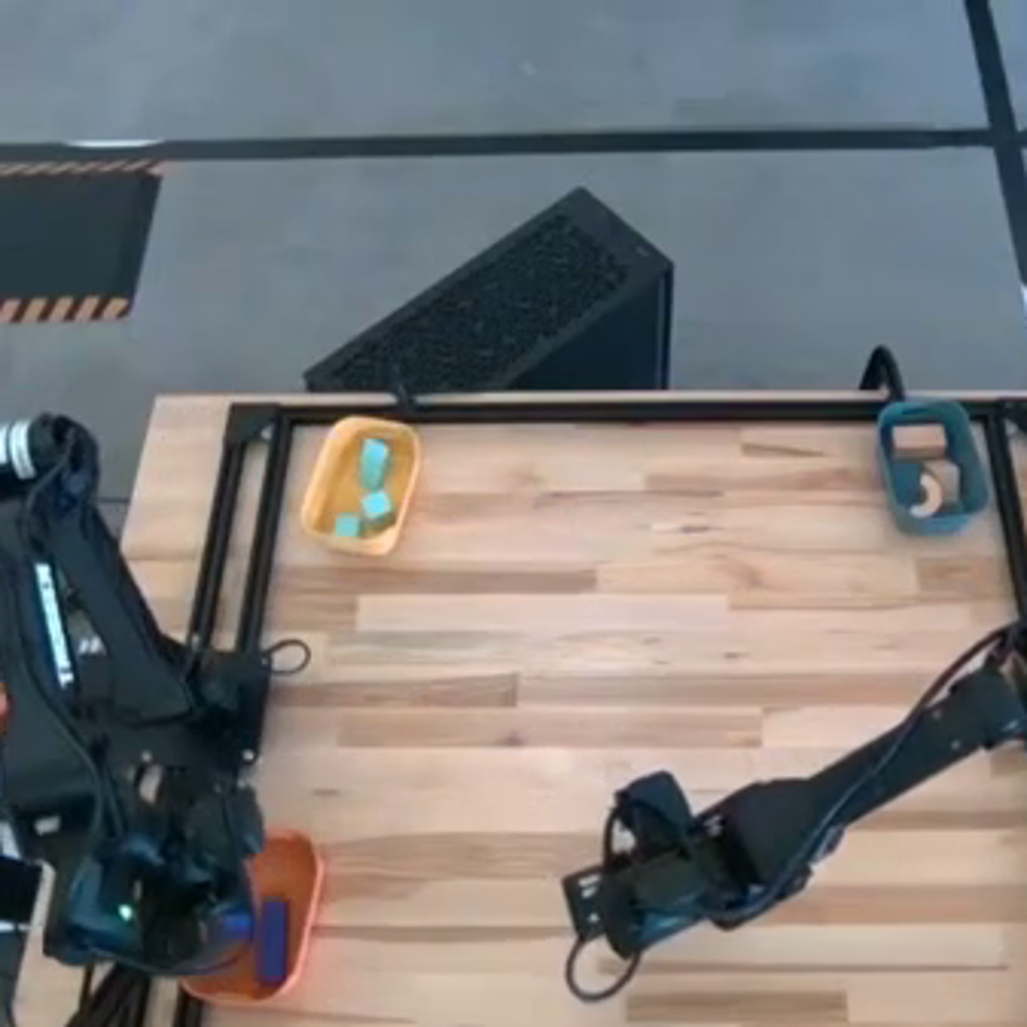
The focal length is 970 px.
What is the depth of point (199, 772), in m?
0.879
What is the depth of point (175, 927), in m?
0.784
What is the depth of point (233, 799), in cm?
82.2
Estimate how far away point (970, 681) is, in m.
0.657
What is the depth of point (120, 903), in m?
0.704
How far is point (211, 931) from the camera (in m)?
0.777
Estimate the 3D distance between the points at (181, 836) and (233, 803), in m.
0.046
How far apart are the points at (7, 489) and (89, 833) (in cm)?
27.2
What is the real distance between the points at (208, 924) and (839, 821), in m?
0.509
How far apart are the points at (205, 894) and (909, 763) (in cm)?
58.3
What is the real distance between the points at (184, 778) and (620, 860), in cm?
40.3
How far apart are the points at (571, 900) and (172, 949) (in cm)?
32.0
